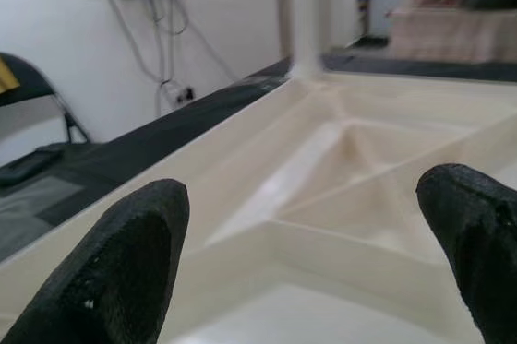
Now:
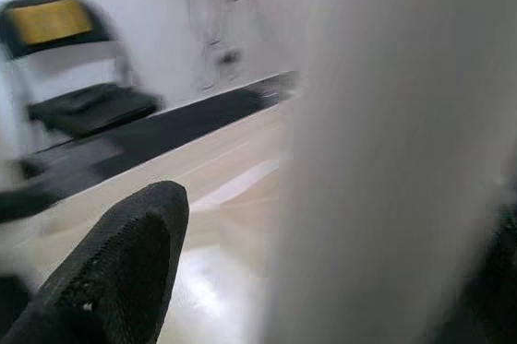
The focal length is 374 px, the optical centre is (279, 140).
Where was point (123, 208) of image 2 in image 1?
on the gripper
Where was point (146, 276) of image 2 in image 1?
on the gripper
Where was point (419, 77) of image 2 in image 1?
out of view
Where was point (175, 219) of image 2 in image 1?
on the gripper
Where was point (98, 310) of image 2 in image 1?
on the gripper
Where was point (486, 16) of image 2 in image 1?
out of view
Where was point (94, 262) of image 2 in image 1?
on the gripper
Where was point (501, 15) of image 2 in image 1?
out of view
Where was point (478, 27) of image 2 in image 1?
out of view
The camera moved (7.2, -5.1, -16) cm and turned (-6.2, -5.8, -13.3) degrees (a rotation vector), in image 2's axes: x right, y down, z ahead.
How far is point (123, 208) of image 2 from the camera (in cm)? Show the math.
Same point in image 1: it moves with the camera, so can't triangulate
Depth by eye ≈ 7.9 cm
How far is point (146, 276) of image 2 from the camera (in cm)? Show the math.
Same point in image 1: it moves with the camera, so can't triangulate
Depth by eye ≈ 7.5 cm
